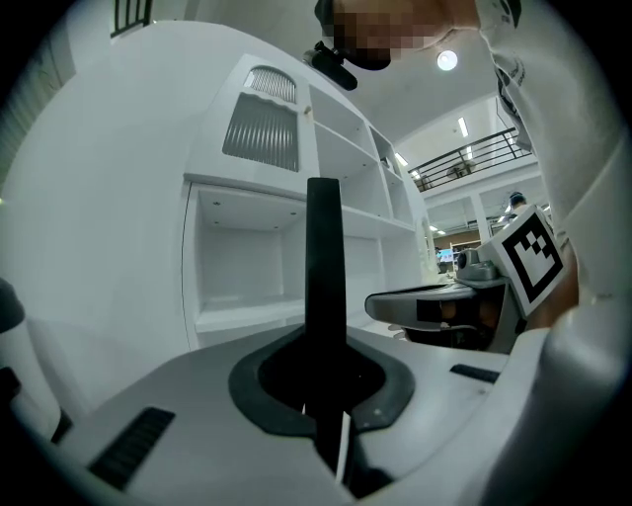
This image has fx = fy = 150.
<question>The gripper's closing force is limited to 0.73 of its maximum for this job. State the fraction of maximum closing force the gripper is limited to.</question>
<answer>The gripper is limited to 0.73 of its maximum closing force.</answer>
<question>Depth to the surface at 290,303, please.</question>
<answer>Around 15.6 inches</answer>
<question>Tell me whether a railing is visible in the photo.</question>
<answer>Yes, there is one.</answer>
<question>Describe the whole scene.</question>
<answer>A fisheye wrist or gripper camera looks up at a white cabinet with open compartments and a ribbed-panel door. A person in a light top with a blurred face leans in from the upper right, near a second gripper-like device carrying a black-and-white square marker. Behind them is a bright indoor space with an upper level and ceiling lights.</answer>
<question>Who's closer to the camera, the surface at 193,221 or the white shelf at 247,266?</question>
<answer>The surface at 193,221</answer>
<question>Please give distance of the white shelf at 247,266 from the surface at 390,205.</question>
<answer>Around 26.5 inches</answer>
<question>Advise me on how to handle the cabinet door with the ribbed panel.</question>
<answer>Pull it gently by its small knob or edge, and avoid pressing on the ribbed panel.</answer>
<question>In terms of distance from the camera, does the surface at 282,225 exceed the surface at 395,276?</question>
<answer>Nope</answer>
